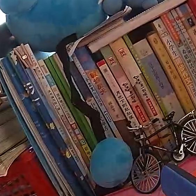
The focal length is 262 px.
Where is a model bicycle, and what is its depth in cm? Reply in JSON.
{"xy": [176, 146], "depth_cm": 40.9}
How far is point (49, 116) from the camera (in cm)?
41.0
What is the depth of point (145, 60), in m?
0.433
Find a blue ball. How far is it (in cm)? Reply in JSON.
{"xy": [111, 161], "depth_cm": 37.6}
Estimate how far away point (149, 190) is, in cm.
36.7
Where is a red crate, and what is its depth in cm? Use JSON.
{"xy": [22, 191], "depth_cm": 43.0}
